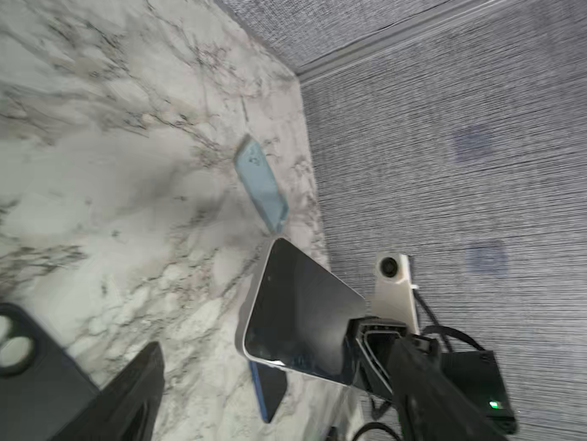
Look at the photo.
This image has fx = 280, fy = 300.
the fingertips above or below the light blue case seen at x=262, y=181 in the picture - below
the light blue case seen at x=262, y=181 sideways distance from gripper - 14 mm left
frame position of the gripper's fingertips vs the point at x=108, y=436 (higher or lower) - higher
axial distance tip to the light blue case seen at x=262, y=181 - 359 mm
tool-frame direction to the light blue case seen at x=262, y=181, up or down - down
